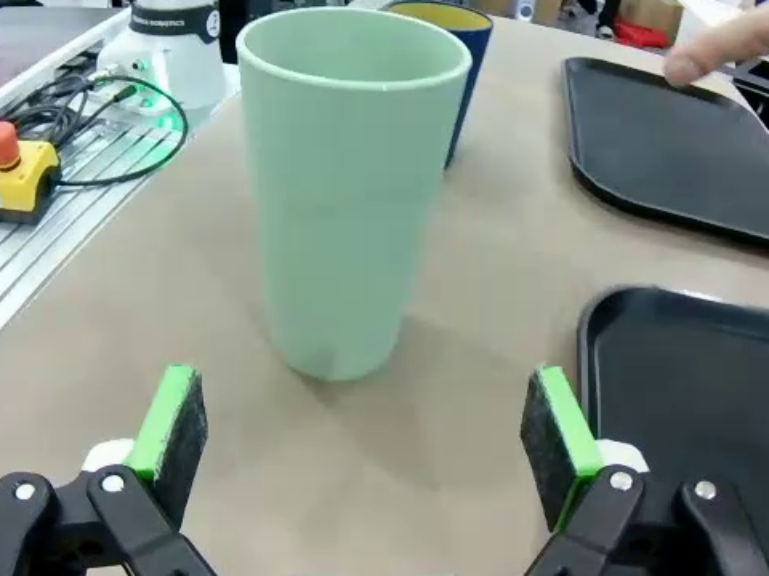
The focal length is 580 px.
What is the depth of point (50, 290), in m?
0.306
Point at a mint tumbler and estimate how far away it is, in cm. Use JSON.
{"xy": [353, 192], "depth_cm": 19.9}
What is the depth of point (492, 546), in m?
0.209
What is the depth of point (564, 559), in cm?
7.0
